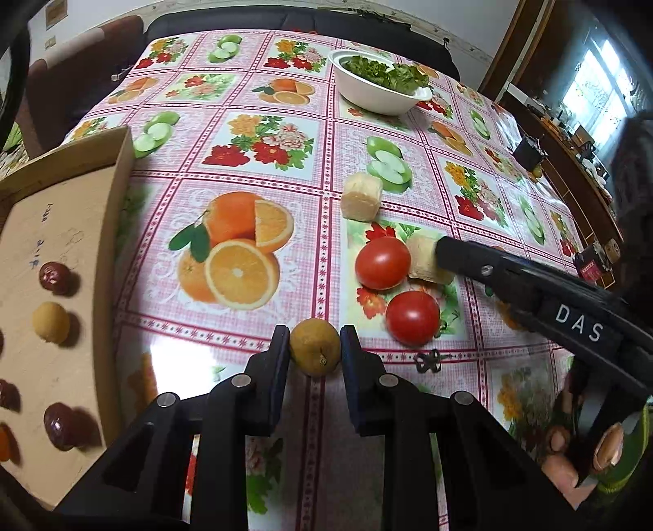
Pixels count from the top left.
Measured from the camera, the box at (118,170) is 128 mm away.
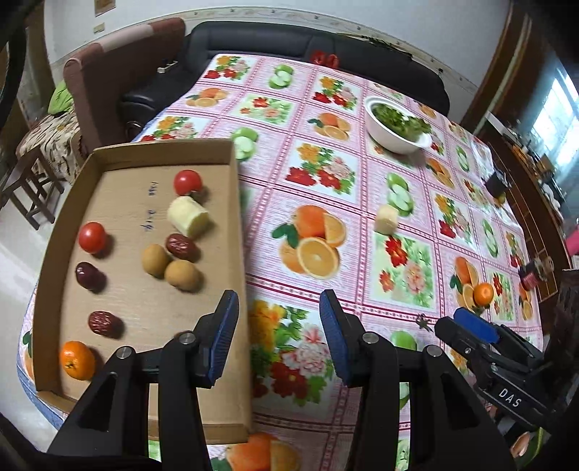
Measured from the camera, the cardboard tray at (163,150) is 240 mm away.
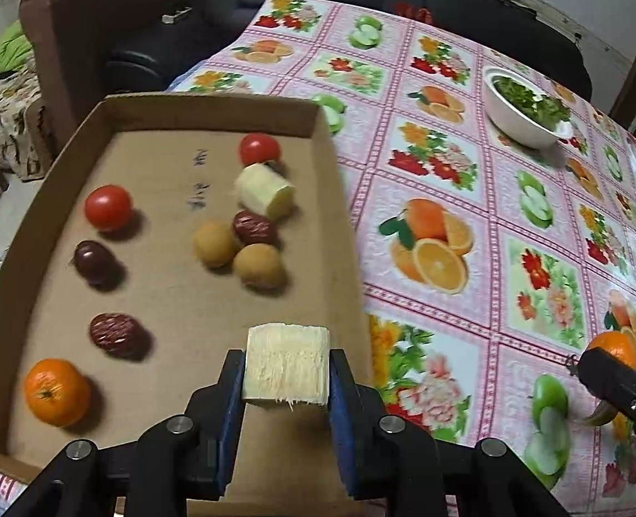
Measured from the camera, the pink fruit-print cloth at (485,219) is 284 mm away.
